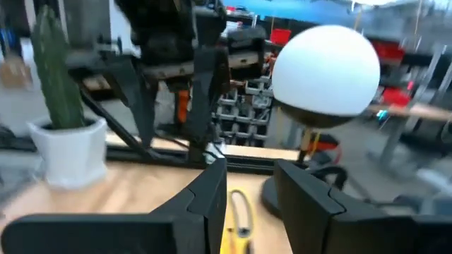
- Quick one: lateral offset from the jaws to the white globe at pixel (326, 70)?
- Right: 16.1 centimeters.
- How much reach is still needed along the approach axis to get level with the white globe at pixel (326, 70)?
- 30.6 centimeters.
